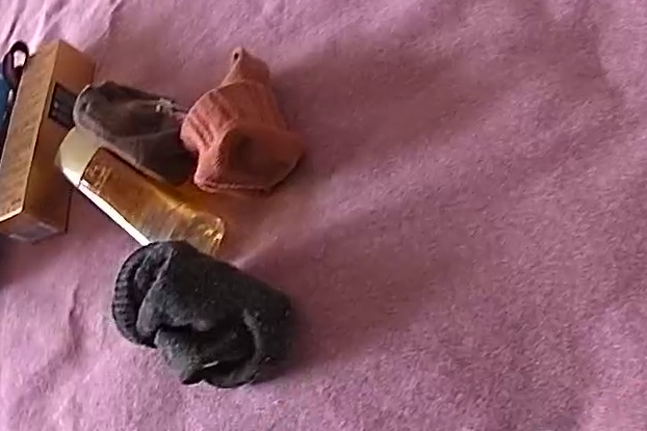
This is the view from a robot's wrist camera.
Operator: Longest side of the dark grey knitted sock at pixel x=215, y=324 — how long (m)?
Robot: 0.072 m
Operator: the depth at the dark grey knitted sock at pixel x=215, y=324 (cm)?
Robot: 24.1 cm
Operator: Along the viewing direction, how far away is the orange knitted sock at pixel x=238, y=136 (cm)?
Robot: 25.0 cm
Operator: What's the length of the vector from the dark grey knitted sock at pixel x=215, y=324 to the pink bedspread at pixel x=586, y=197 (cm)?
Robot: 15.1 cm
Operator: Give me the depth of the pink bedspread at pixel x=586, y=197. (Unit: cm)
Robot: 23.6 cm
